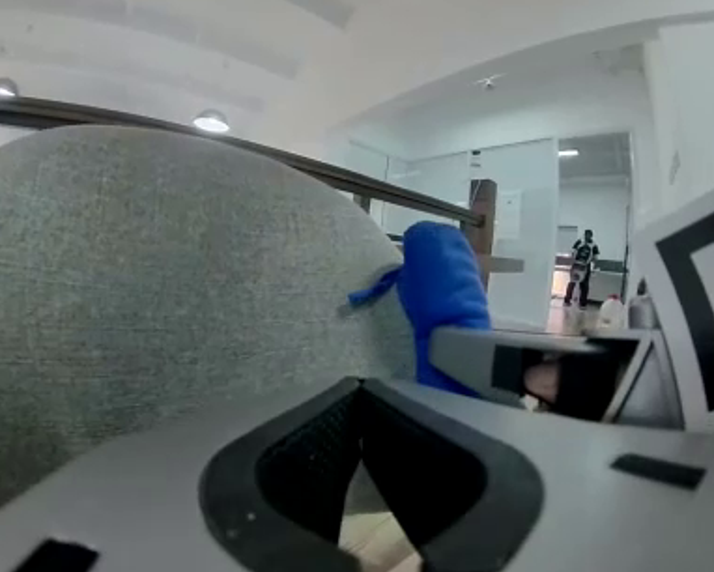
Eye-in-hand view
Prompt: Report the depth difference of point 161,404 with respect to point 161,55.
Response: -2.73 meters.

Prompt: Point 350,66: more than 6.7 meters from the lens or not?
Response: No.

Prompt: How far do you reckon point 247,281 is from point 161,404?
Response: 0.08 meters.

